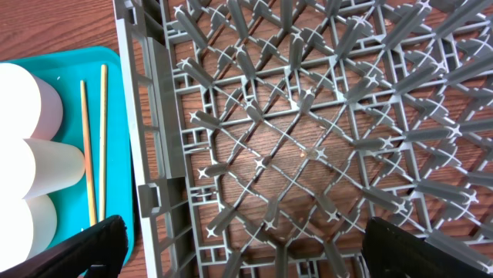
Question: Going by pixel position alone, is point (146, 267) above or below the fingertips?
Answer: below

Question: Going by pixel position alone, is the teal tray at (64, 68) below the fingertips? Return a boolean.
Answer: false

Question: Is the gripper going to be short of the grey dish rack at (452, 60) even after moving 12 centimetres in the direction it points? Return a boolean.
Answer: true

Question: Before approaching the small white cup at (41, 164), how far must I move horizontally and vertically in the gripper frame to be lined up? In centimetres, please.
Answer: left 22.3 centimetres / down 6.8 centimetres

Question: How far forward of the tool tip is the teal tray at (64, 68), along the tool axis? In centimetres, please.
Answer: 30.1 centimetres

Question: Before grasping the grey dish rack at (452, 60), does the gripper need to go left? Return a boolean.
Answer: false

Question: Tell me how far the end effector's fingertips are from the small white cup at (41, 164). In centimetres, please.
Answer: 28.3 centimetres

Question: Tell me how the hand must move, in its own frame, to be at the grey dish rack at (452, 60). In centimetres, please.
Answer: right 22.2 centimetres / up 3.6 centimetres / forward 20.6 centimetres

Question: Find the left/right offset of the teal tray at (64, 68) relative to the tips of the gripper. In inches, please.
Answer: left 10.6 inches

